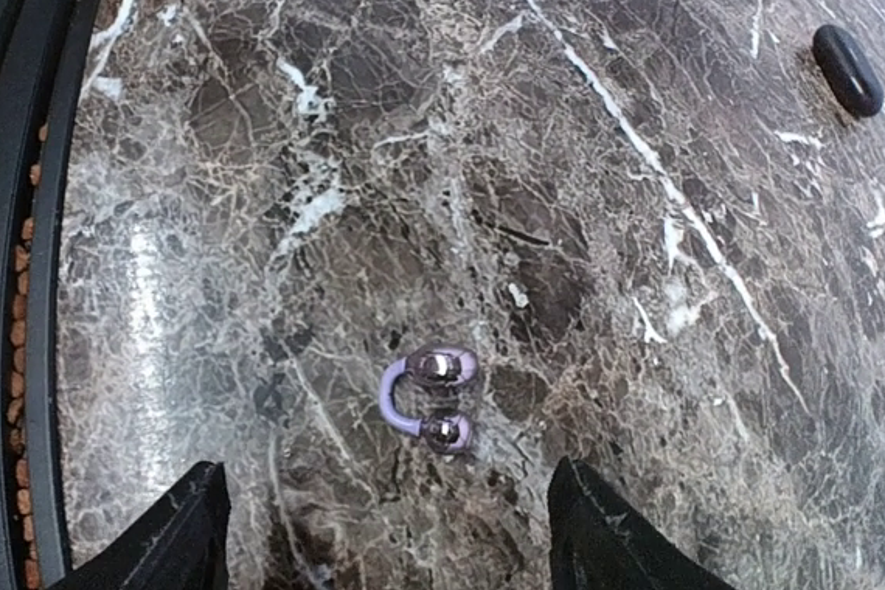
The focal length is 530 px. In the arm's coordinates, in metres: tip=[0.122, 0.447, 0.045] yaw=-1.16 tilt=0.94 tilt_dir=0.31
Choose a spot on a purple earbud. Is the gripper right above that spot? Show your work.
Purple earbud: at (435, 367)
Spot straight below the gripper: (370, 489)
Gap right in the picture ≈ 0.018 m
Gap up in the picture ≈ 0.033 m
Picture right, in the arm's axes = (cos(yaw), sin(yaw)) = (cos(-1.16), sin(-1.16)) = (0.399, -0.917)
Picture up, in the arm's axes = (-sin(yaw), cos(yaw)) = (0.917, 0.399)
Move = gap right · picture right + gap up · picture up = 0.018 · (0.399, -0.917) + 0.033 · (0.917, 0.399) = (0.037, -0.003) m
Target = tip + move = (0.122, 0.447) + (0.037, -0.003) = (0.159, 0.444) m
Length of the move = √(0.037² + (-0.003)²) = 0.037 m
Lined up (within 0.02 m)? 0.037 ≥ 0.02, so no
